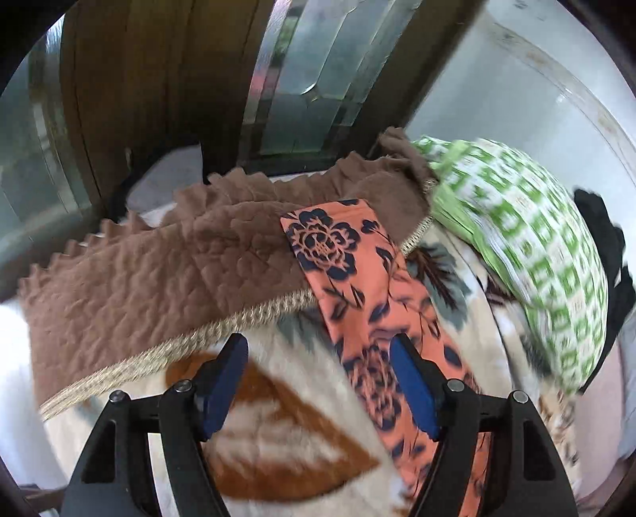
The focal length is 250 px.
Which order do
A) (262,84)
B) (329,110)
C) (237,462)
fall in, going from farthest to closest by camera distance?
(329,110) → (262,84) → (237,462)

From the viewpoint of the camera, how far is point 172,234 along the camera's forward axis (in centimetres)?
17.1

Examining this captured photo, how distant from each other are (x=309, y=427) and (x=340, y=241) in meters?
0.160

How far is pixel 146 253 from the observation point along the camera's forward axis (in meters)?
0.157

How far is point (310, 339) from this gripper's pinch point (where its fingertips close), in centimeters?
5.1

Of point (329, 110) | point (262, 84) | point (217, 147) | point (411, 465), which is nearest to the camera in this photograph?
point (411, 465)

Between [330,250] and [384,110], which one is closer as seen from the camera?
[330,250]

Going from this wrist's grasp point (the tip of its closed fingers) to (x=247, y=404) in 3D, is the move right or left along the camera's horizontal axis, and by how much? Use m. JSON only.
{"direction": "left", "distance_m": 0.045}

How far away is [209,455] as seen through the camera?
112 millimetres

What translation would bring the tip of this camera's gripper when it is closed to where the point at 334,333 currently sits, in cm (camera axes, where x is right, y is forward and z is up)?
(1.4, 5.7, -1.1)

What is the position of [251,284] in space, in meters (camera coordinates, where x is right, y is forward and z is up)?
(-0.050, 0.183, -0.008)

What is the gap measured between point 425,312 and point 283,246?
0.152m

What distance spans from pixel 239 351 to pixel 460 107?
0.981 m

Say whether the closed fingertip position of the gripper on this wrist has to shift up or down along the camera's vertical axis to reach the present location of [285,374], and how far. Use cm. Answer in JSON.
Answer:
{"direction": "down", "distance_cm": 3.5}

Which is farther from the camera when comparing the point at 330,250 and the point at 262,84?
the point at 262,84

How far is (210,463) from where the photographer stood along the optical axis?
11.0 cm

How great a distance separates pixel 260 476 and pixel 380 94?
827 mm

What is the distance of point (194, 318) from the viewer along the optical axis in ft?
0.507

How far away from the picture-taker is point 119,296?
0.139 m

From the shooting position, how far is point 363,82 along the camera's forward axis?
0.504 meters

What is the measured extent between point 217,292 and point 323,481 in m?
0.158

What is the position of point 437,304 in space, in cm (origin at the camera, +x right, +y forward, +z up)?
(13.6, 25.1, -3.4)

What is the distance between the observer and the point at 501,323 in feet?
0.870

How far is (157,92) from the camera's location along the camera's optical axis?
29.7 cm

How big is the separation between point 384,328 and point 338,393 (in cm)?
6.9

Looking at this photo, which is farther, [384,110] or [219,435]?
[384,110]

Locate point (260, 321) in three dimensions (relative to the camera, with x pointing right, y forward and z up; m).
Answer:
(-0.041, 0.172, -0.034)
